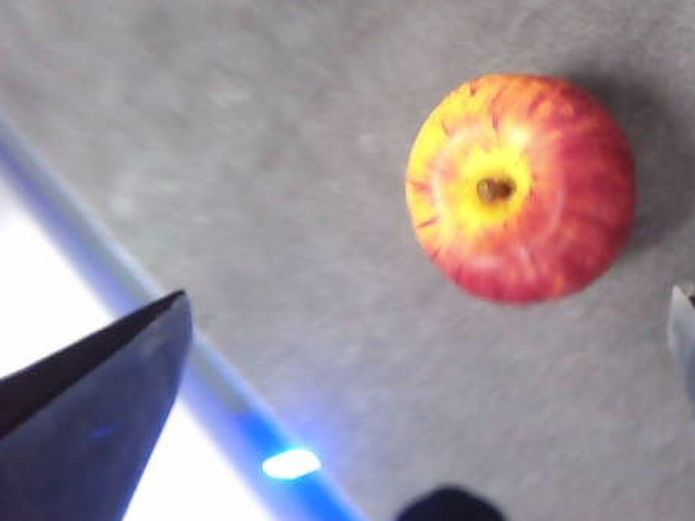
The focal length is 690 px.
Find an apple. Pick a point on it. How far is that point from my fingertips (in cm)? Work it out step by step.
Where the fingertips would meet: at (439, 310), depth ≈ 13.4 cm
Apple: at (521, 186), depth ≈ 20.0 cm
Forward = object depth - fingertip depth = 20.0 - 13.4 = 6.6 cm
Right of the fingertips ≈ 2.3 cm
Down from the fingertips ≈ -2.3 cm
Distance = sqrt(forward^2 + right^2 + down^2) = sqrt(6.6^2 + 2.3^2 + (-2.3)^2) = 7.4 cm
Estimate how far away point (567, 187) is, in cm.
19.4
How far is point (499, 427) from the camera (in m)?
0.257
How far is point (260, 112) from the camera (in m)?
0.304
